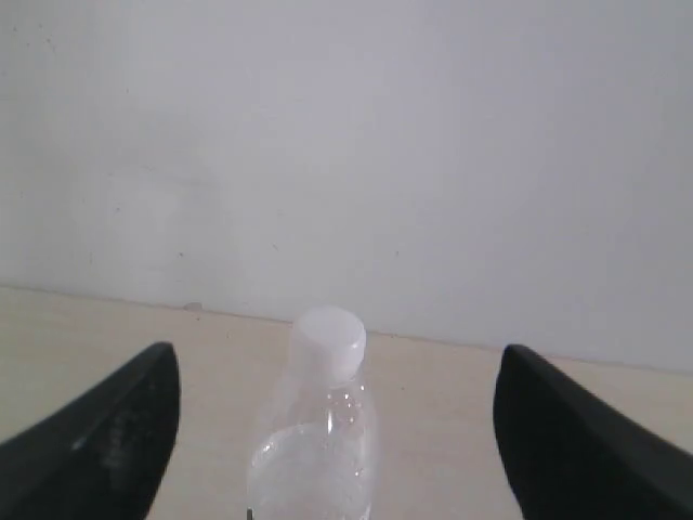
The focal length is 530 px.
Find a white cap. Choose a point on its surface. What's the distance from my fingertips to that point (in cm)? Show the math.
Where the fingertips would meet: pixel (342, 379), depth ~ 12.0 cm
White cap: pixel (328, 336), depth ~ 22.6 cm
Forward = object depth - fingertip depth = 22.6 - 12.0 = 10.6 cm
Right of the fingertips ~ -0.6 cm
Down from the fingertips ~ 1.0 cm
Distance = sqrt(forward**2 + right**2 + down**2) = sqrt(10.6**2 + (-0.6)**2 + 1.0**2) = 10.7 cm
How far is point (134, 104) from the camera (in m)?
0.494
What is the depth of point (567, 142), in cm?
48.0
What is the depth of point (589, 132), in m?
0.474
